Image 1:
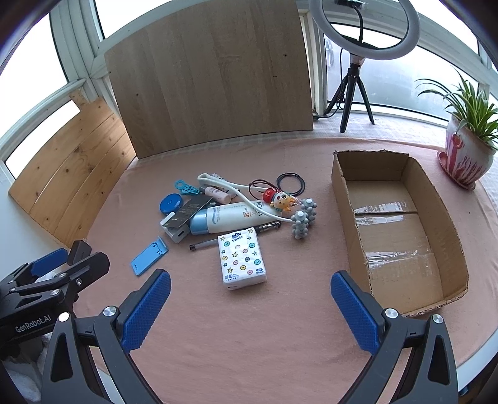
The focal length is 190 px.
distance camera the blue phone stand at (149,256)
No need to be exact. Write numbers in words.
Thirty centimetres
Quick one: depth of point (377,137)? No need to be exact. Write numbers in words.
Forty centimetres
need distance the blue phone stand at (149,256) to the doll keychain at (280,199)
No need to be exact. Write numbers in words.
Twenty-four centimetres
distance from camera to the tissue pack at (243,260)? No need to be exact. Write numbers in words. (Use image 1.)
Twenty-four centimetres
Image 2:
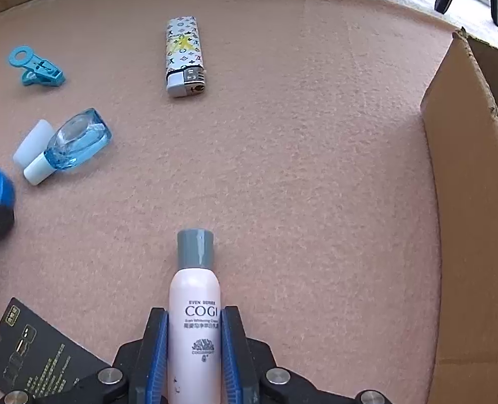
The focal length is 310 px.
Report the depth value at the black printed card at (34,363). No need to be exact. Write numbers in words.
Eleven centimetres
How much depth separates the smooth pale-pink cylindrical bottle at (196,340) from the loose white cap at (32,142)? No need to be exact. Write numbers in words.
Four centimetres
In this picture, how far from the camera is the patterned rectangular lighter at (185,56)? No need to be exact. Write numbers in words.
Eighteen centimetres
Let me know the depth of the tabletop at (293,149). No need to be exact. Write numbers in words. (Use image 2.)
Sixteen centimetres
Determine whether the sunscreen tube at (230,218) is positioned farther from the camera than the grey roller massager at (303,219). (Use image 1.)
Yep
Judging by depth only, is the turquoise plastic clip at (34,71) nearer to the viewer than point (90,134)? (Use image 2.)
Nope
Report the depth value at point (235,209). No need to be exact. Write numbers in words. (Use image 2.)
Fourteen centimetres
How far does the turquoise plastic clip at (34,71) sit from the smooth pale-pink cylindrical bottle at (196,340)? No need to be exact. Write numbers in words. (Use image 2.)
Twenty-one centimetres
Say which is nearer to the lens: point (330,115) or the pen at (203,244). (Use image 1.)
The pen at (203,244)
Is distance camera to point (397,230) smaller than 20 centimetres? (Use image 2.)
Yep
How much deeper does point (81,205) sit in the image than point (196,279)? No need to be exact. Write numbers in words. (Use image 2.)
Three centimetres
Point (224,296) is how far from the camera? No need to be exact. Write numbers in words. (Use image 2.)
Thirteen centimetres
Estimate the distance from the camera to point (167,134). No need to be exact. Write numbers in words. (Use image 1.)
Forty-nine centimetres
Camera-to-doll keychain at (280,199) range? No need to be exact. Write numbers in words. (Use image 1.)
Twenty-eight centimetres
